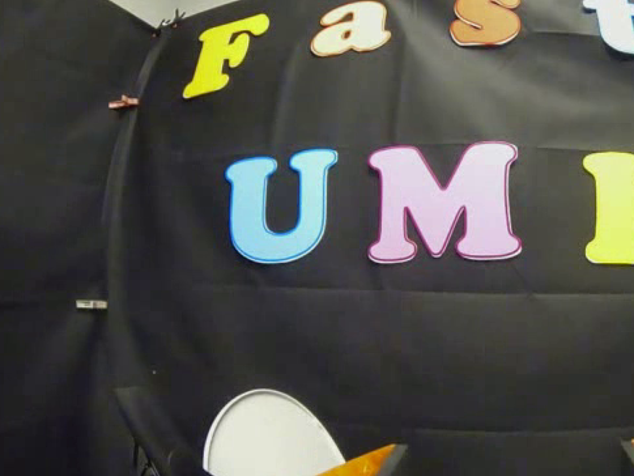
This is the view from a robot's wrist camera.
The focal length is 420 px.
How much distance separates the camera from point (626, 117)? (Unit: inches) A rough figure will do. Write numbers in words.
Thirty-one inches.
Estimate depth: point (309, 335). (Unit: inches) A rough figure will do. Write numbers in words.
Forty-three inches.
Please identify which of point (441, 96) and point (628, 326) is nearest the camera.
Point (628, 326).
